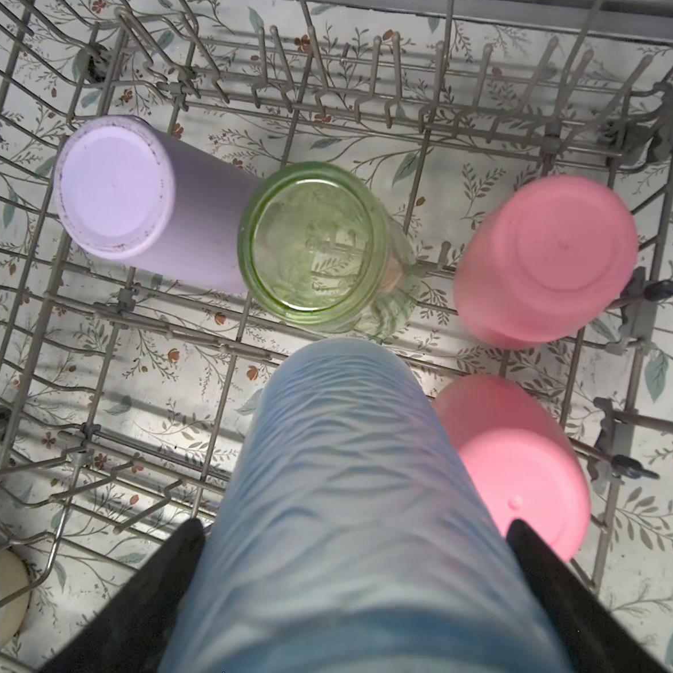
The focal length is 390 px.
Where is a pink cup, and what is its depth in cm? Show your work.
Location: (546, 264)
Edge pixels: (498, 208), (591, 319)
Apparent size = √((591 - 498)² + (319 - 208)²) = 145 px
True size ≈ 6.0 cm
Distance = focal length · true size / apparent size = 390 · 6.0 / 145 = 16.1 cm
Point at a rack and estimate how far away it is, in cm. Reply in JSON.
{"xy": [626, 123], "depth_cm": 26.7}
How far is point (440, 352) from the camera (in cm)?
31.1
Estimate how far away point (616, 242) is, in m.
0.160
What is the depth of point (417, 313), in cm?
31.7
